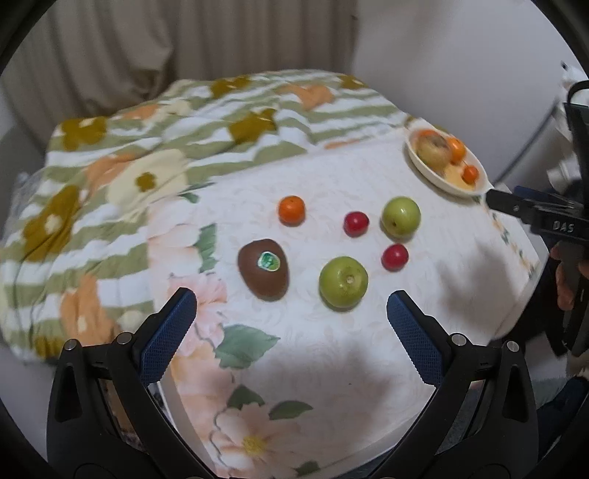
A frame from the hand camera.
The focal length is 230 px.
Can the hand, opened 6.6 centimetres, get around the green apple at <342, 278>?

Yes.

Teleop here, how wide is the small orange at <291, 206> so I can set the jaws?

It's about 3.5 centimetres across.

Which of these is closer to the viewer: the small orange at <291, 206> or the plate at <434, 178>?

Going with the small orange.

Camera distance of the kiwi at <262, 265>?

The depth is 22.1 centimetres.

